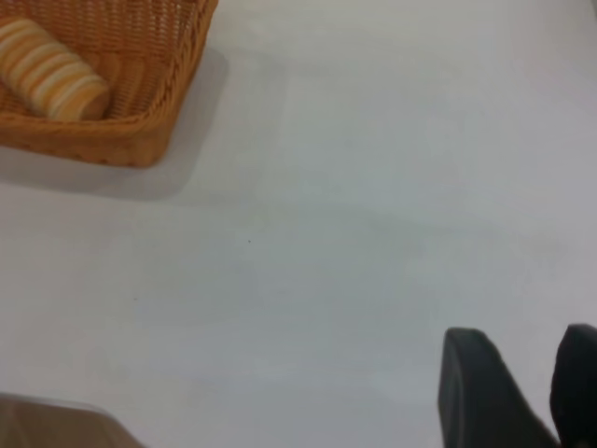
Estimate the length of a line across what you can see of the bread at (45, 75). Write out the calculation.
Physical size ≈ 6.4 cm
Edges: (25, 101), (67, 47)
Apparent size = √((67 − 25)² + (101 − 47)²) = 68 px
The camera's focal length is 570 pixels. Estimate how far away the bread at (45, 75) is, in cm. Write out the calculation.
Depth = focal length × physical size ÷ apparent size = 570 × 6.4 ÷ 68 = 53.6 cm
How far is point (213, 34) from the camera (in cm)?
61.9
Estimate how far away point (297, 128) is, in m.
0.56
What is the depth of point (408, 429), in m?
0.41
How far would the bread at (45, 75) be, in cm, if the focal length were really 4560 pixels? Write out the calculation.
Depth = focal length × physical size ÷ apparent size = 4560 × 6.4 ÷ 68 = 429.2 cm
